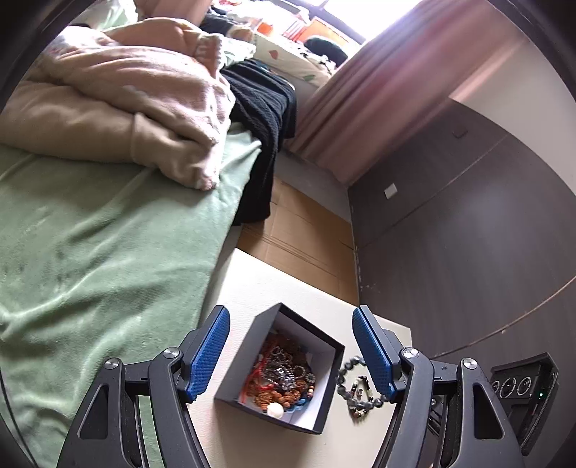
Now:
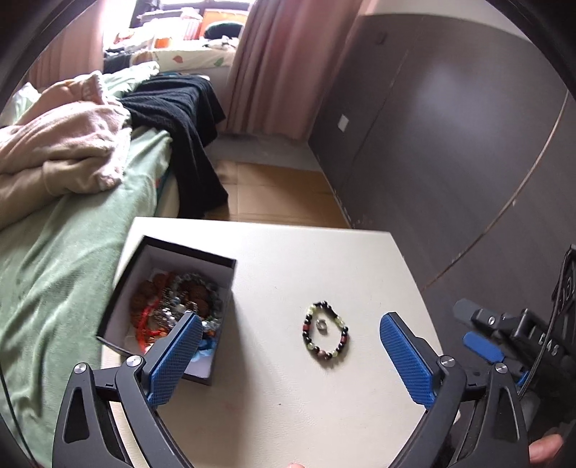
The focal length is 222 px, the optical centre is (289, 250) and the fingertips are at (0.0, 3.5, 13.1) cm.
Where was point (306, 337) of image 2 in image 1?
[351, 400]
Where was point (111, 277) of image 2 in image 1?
[199, 306]
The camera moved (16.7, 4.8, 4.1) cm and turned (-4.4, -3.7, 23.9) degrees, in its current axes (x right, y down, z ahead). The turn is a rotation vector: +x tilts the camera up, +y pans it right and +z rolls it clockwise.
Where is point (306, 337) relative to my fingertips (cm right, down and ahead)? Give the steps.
Same point in image 1: (351, 400)
Lens distortion: too large to triangulate
Depth by eye ≈ 22.8 cm
Right of the camera ≈ 1.8 cm
Down from the camera ≈ 9.5 cm
From the fingertips = (right, down, depth) - fingertips = (1.8, 9.5, 22.8) - (0.0, 3.5, 13.1) = (1.8, 6.0, 9.7) cm
Would the fingertips close on that exact spot? no
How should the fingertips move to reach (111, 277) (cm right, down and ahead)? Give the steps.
Same point in image 1: (199, 306)
Lens distortion: too large to triangulate
Depth by eye ≈ 21.1 cm
Right of the camera ≈ -22.5 cm
Down from the camera ≈ 3.4 cm
From the fingertips = (right, down, depth) - fingertips = (-22.5, 3.4, 21.1) - (0.0, 3.5, 13.1) = (-22.5, -0.1, 8.0) cm
Would the fingertips close on that exact spot? no
